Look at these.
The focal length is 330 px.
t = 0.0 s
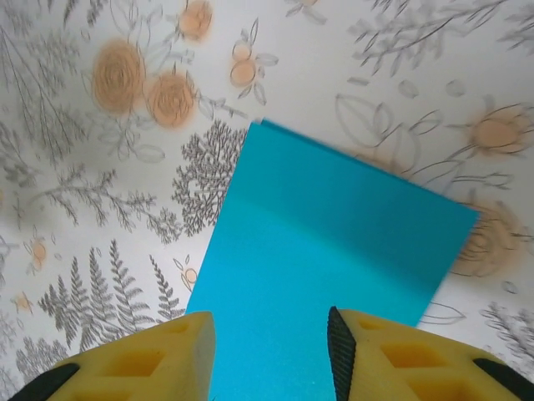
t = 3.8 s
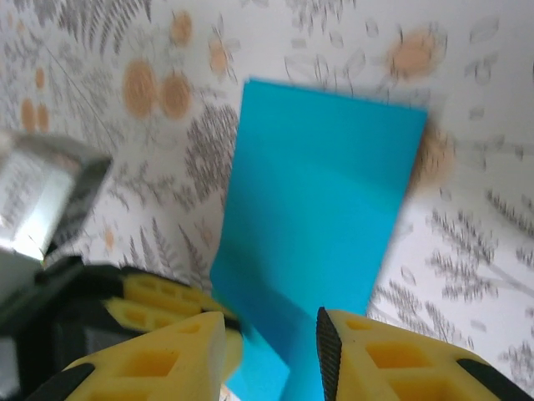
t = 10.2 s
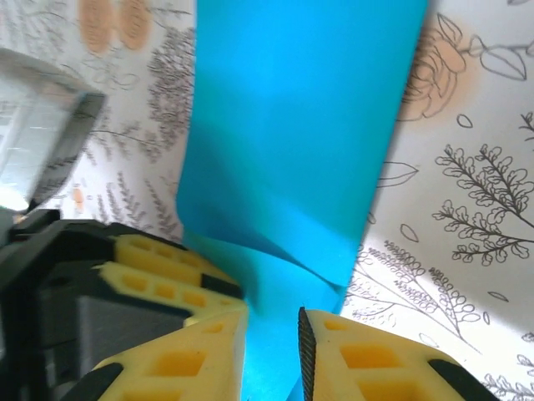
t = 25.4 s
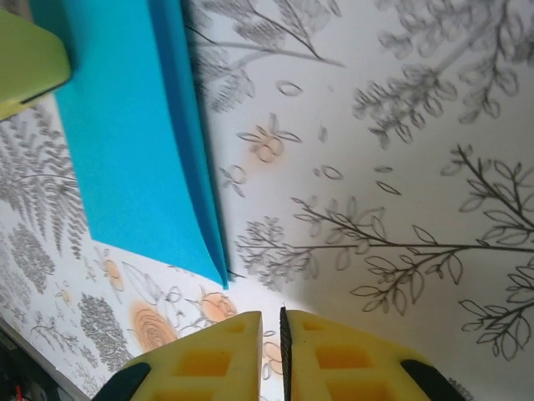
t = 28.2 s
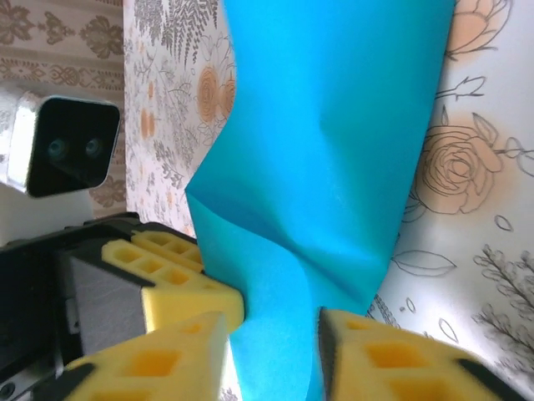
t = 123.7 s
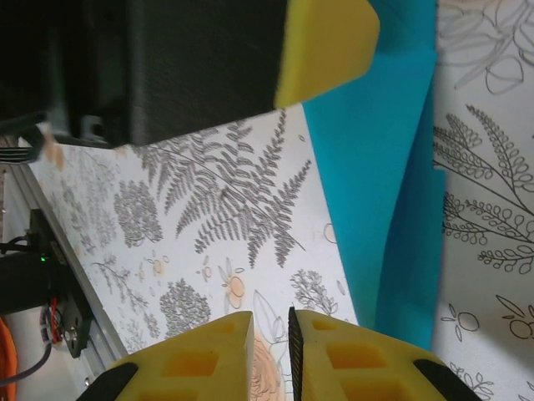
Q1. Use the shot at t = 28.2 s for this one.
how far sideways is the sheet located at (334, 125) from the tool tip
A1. Right: 1.9 cm

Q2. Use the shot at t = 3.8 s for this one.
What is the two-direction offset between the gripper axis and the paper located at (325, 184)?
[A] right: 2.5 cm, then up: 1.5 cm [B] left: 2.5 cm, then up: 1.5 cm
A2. [A]

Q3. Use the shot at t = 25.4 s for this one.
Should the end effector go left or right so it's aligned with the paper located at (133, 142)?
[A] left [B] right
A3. [A]

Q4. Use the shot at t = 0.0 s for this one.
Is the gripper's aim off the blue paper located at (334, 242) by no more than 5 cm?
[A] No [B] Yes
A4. [B]

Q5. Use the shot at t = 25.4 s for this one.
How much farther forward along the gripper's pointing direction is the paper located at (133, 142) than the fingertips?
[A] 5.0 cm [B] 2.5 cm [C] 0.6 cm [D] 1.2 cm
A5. [A]

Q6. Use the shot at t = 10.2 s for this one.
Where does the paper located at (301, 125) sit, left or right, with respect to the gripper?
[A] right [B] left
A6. [A]

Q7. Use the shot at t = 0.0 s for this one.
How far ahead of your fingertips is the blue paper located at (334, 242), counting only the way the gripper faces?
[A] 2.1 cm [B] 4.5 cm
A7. [B]

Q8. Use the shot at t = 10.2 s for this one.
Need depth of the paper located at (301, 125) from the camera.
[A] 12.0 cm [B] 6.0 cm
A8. [A]

